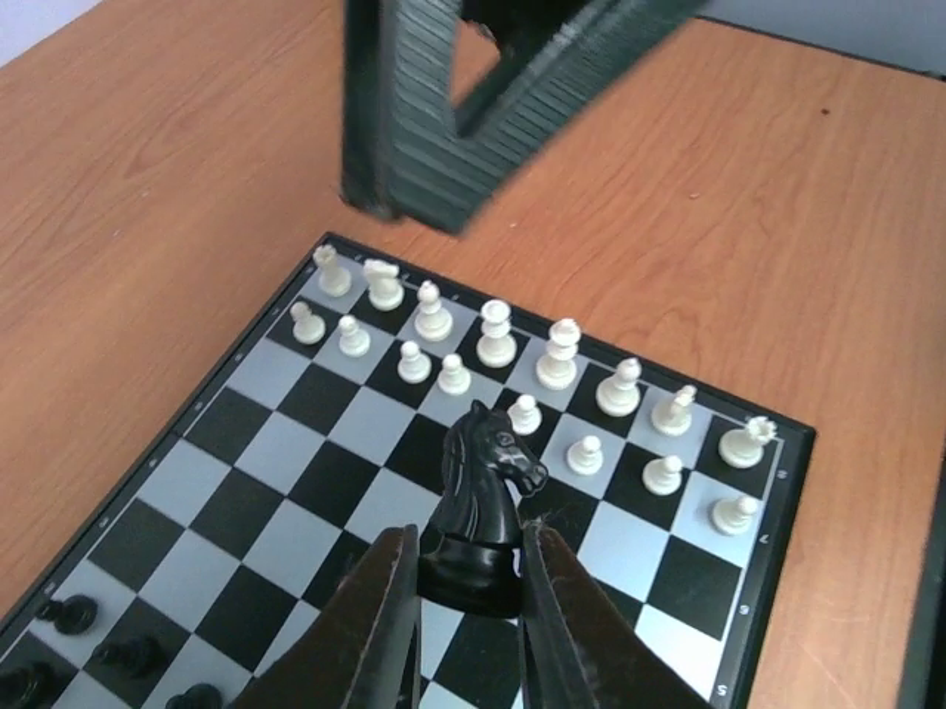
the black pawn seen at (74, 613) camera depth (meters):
0.233
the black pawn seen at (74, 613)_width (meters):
0.020
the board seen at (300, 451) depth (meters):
0.272
